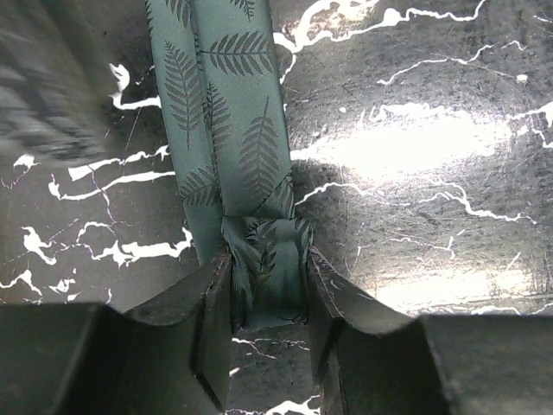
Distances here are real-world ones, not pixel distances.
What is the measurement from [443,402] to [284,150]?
12.3 cm

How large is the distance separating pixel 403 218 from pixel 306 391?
0.093 metres

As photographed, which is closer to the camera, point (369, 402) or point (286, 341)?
point (369, 402)

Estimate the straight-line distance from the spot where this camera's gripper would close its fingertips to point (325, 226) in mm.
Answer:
27

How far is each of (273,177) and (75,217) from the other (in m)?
0.101

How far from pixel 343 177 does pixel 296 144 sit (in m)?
0.025

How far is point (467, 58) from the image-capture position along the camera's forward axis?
0.140 meters

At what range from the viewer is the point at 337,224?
15.1 centimetres

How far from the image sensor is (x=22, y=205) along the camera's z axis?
0.167 m

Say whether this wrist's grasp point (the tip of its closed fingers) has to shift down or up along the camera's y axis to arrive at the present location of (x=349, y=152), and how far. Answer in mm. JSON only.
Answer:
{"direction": "up", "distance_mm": 45}

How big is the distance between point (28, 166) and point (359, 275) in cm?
16.9

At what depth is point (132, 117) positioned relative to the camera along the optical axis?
158mm

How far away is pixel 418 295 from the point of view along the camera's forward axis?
0.150m

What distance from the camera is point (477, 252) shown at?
0.146 m

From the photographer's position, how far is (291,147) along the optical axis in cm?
15.1

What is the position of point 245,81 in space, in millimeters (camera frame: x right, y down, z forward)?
(-14, -55, 143)

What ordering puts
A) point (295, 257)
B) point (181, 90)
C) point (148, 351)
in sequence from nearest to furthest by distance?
point (148, 351) < point (295, 257) < point (181, 90)

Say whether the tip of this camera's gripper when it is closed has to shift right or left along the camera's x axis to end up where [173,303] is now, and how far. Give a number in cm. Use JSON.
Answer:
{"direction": "left", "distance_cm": 2.3}

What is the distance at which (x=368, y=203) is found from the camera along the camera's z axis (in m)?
0.149

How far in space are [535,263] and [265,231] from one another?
0.385 ft

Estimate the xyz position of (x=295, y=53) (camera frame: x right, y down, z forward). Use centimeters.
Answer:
(0.8, -6.9, 14.8)

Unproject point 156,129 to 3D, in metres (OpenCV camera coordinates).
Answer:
(-0.056, -0.038, 0.157)

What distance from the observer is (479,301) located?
0.147m

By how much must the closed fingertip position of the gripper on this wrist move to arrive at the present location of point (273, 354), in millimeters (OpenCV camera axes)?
(0, 49, 10)

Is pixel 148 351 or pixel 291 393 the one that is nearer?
pixel 148 351

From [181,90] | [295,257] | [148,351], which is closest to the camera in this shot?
[148,351]

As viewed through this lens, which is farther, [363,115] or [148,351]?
[363,115]
